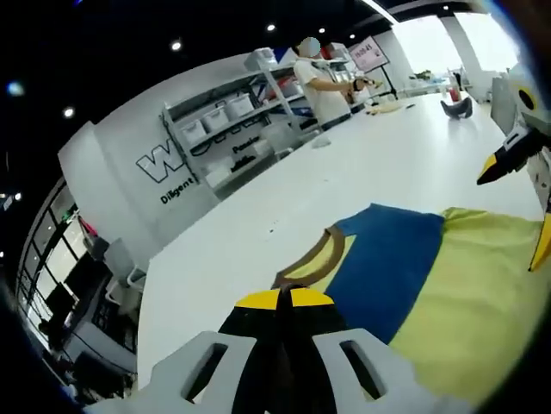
The estimated depth of the spot at pixel (424, 284) from the camera is 6 in.
With the spot at pixel (398, 185) set to zero depth, the spot at pixel (177, 191) sits at 74 in.
Of the spot at pixel (125, 203) and the spot at pixel (380, 199), the one nearer the lens is the spot at pixel (380, 199).
